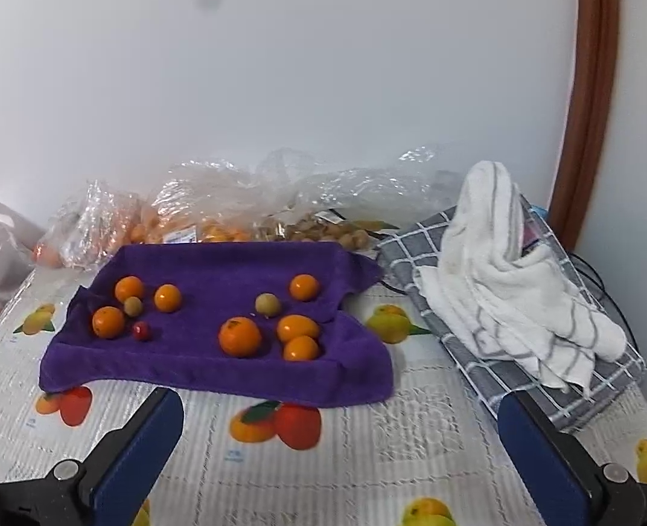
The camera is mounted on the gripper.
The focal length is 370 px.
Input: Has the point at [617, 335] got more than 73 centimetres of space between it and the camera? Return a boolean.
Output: False
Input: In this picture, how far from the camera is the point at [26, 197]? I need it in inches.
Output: 24
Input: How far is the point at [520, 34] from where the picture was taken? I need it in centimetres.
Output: 44
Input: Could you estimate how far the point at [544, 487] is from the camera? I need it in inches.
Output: 3
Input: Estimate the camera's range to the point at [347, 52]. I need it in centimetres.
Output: 48
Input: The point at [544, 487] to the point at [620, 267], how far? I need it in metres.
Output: 0.56
